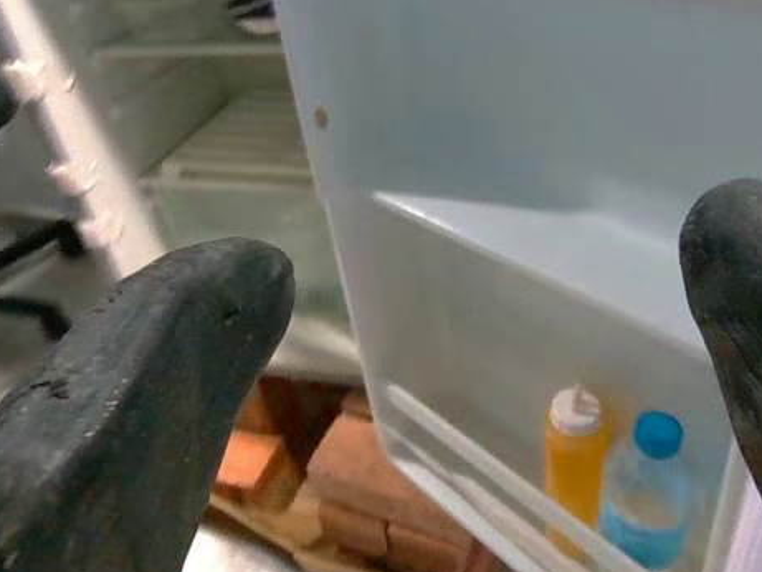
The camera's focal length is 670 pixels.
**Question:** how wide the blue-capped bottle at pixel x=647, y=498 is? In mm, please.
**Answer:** Roughly 61mm

